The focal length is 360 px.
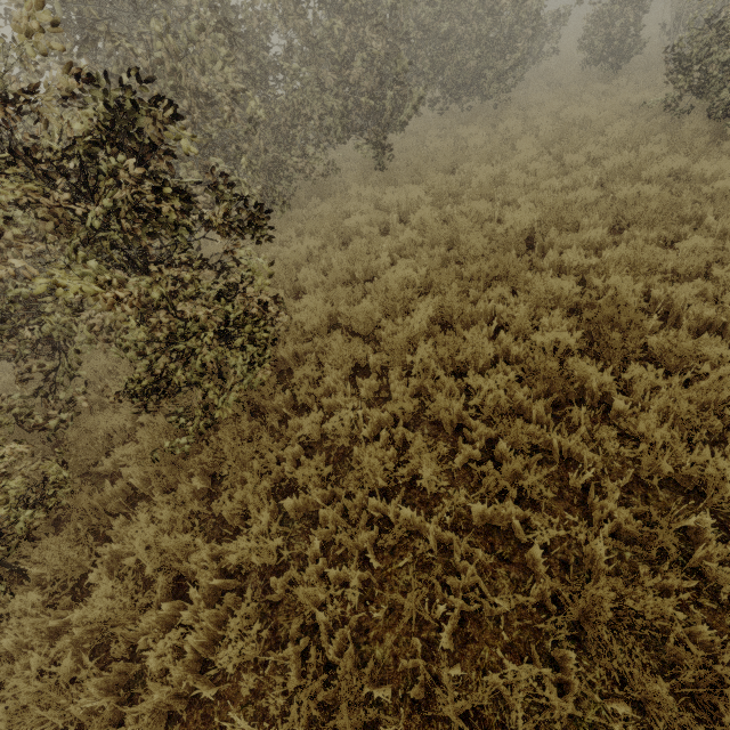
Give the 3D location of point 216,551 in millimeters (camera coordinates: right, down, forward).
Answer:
(-1470, 1841, 3604)

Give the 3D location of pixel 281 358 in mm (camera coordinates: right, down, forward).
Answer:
(-1307, -98, 5691)

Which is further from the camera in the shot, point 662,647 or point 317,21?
point 317,21

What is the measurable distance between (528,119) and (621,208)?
7415 mm

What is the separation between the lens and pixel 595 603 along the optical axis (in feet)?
8.96

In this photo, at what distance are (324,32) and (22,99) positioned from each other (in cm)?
975

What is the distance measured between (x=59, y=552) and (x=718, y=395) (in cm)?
693

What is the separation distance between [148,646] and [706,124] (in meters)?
13.5

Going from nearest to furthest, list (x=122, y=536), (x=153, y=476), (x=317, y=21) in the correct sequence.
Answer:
(x=122, y=536), (x=153, y=476), (x=317, y=21)

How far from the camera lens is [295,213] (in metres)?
9.45

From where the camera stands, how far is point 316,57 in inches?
343

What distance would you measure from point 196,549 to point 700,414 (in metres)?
5.17

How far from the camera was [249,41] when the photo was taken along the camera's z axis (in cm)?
801

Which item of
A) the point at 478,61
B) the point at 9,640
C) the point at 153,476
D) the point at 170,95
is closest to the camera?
the point at 9,640

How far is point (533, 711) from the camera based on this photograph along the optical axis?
2.60 m

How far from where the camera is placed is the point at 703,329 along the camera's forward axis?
472cm

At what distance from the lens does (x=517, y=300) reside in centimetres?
557

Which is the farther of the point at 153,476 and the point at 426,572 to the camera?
the point at 153,476

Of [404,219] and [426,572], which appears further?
[404,219]

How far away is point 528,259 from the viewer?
20.0 feet

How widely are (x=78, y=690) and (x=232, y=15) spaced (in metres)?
10.8

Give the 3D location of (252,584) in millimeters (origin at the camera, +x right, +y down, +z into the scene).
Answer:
(-1100, 2150, 3574)

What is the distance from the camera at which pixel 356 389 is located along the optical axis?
5078 millimetres
